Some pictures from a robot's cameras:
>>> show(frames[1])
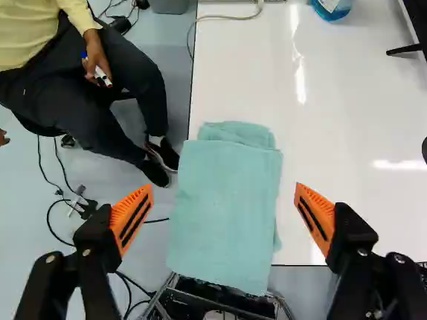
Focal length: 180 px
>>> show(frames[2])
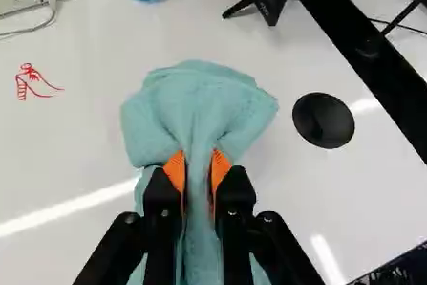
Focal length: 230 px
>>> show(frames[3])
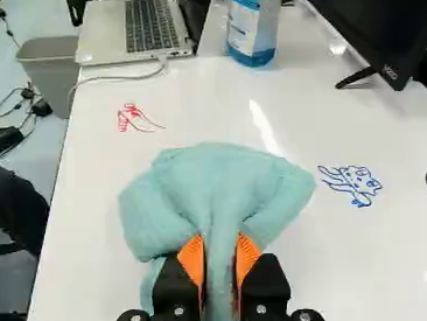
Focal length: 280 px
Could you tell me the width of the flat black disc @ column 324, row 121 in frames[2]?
The real width of the flat black disc @ column 324, row 121 in frames[2] is roughly 3.6 inches.
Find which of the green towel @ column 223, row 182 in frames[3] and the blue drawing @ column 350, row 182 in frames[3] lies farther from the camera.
Of the green towel @ column 223, row 182 in frames[3] and the blue drawing @ column 350, row 182 in frames[3], the more distant from the viewpoint is the blue drawing.
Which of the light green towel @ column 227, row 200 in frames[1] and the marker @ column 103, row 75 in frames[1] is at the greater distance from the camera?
Looking at the light green towel @ column 227, row 200 in frames[1] and the marker @ column 103, row 75 in frames[1], the one further back is the marker.
